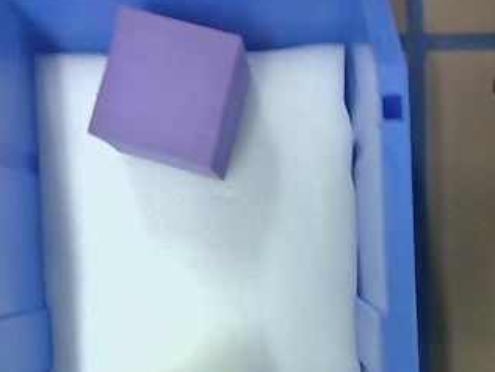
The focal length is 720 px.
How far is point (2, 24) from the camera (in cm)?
36.4
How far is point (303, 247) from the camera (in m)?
0.40
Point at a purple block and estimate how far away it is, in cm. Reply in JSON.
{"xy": [169, 104], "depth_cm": 34.9}
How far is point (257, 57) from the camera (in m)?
0.40
